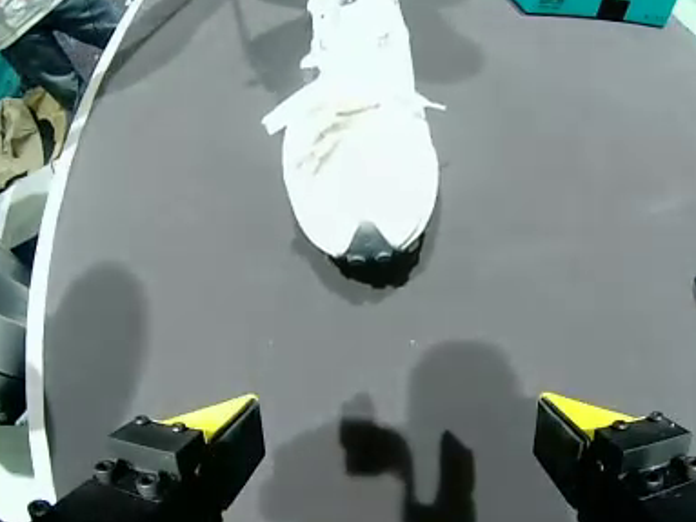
Q1. Verify: the shoe at pixel [355, 139] has smaller depth from the camera than the point at [473, 73].
A1. yes

Q2. Find the depth of the point at [502, 168]. Answer in cm.
A2. 30.3 cm

Q3. distance from camera to the point at [93, 146], in cm?
A3. 39.3 cm

Q4. Give an estimate of the distance between the shoe at pixel [355, 139] and the point at [398, 79]. Answer in cm.
A4. 5.8 cm

Q5. Can you tell how far the point at [398, 79] is from the camera, in cm?
A5. 23.1 cm

